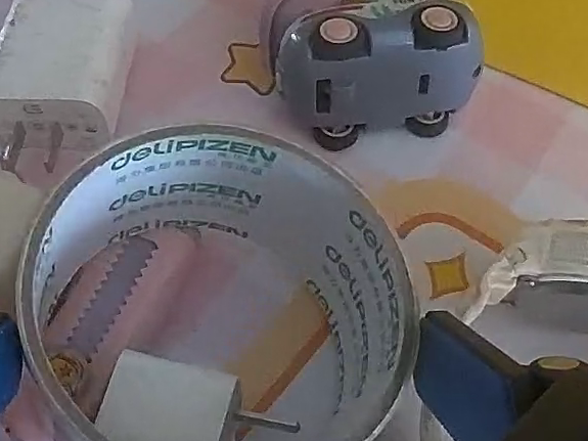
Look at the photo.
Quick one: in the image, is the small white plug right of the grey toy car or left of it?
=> left
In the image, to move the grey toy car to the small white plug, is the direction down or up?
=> down
